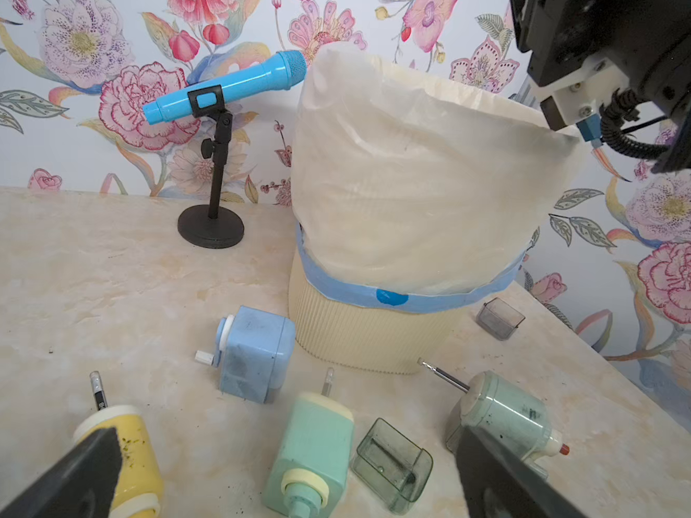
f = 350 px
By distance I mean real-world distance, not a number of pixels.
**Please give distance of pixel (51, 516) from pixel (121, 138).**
Roughly 60.6 centimeters.

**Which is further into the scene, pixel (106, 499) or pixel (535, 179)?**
Pixel (535, 179).

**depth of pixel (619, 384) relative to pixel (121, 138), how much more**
Roughly 9.1 centimeters.

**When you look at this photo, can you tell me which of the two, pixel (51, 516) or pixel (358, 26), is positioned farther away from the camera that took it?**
Pixel (358, 26).

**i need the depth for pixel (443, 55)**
Roughly 70.4 centimeters.

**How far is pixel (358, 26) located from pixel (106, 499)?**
Roughly 67.7 centimeters.

